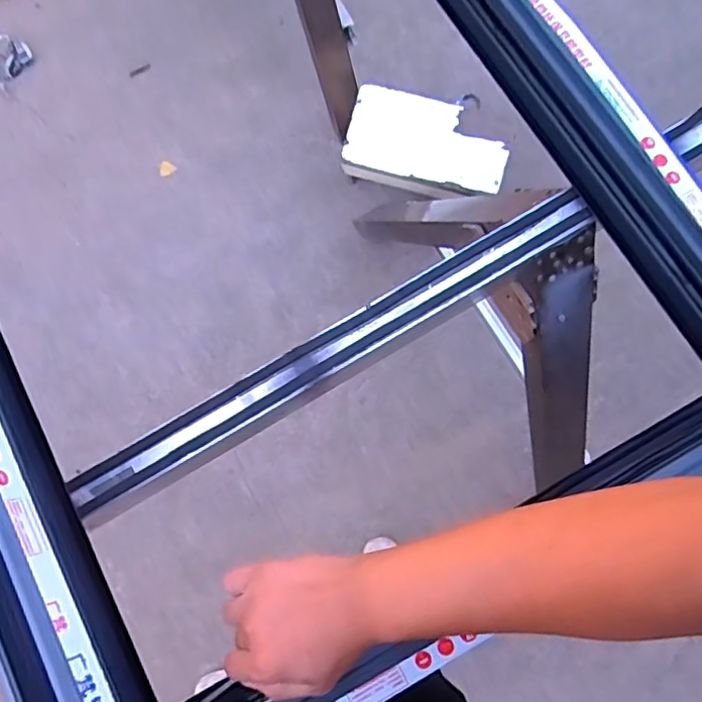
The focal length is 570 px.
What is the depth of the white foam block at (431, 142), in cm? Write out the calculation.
Edge pixels: (347, 128), (505, 168)
Actual size ≈ 36.4 cm
Size in pixels = √((505 - 347)² + (168 - 128)²) = 163 px
Distance from the camera = focal length · actual size / size in pixels = 570 · 36.4 / 163 = 127.3 cm
